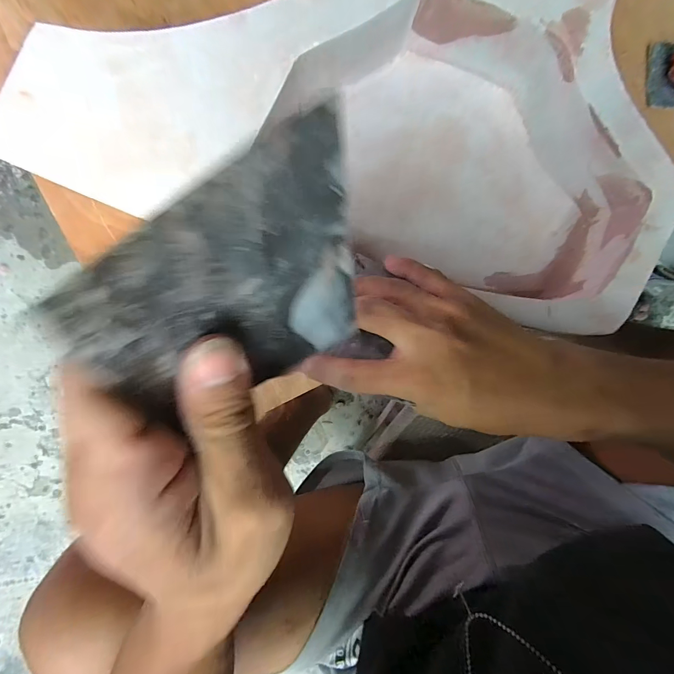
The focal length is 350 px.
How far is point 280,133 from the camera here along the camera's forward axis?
0.099 metres

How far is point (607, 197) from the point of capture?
13.31 inches

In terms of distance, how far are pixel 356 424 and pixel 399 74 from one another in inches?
22.36

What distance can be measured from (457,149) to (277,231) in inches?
13.15

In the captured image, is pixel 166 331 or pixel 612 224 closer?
pixel 166 331

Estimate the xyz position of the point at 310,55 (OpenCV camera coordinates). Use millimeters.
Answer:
(-22, -234, 293)

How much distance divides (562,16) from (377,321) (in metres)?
0.307

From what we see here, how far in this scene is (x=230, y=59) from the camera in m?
0.284

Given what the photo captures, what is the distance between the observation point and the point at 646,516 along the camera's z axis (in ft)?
1.192

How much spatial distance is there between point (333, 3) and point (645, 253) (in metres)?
0.330

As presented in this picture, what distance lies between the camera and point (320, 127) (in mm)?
107

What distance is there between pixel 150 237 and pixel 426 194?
1.115 ft

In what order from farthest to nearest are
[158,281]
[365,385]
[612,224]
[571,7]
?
[612,224] → [571,7] → [365,385] → [158,281]

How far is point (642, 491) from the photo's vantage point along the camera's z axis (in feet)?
1.201

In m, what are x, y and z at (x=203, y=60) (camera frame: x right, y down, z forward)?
(-0.106, -0.220, 0.281)

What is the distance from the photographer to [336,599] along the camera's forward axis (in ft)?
1.163

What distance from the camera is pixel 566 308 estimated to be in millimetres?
304

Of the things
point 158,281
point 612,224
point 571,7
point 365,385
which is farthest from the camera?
point 612,224

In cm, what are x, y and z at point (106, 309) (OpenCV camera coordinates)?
(-5.8, -0.7, 8.9)

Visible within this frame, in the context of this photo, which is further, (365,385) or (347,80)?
(347,80)

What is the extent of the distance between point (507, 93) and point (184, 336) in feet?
1.378

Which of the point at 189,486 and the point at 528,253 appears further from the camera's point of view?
the point at 528,253

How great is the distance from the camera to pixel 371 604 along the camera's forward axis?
1.179 feet
